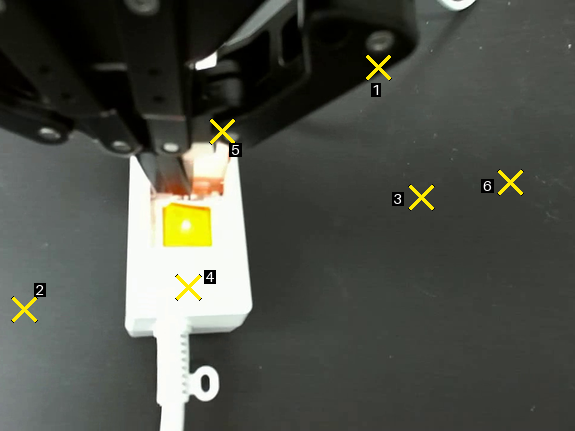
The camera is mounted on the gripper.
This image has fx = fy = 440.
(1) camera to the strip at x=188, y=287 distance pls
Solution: 17.5 centimetres
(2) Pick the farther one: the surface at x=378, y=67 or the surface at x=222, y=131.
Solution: the surface at x=222, y=131
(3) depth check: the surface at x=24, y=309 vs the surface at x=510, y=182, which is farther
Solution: the surface at x=510, y=182
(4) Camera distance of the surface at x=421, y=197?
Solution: 29.0 centimetres
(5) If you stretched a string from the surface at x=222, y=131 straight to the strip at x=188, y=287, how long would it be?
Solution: 8.0 centimetres
